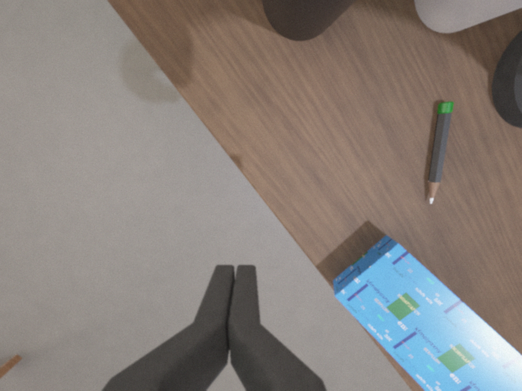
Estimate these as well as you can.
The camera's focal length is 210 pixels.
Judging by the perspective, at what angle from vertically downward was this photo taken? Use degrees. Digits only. 16
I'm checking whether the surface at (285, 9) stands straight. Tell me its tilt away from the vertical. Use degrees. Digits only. 8
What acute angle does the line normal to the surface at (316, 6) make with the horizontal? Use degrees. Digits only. 8
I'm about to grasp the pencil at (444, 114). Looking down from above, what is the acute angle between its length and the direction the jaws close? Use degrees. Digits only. 85
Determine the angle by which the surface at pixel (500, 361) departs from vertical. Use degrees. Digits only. 68
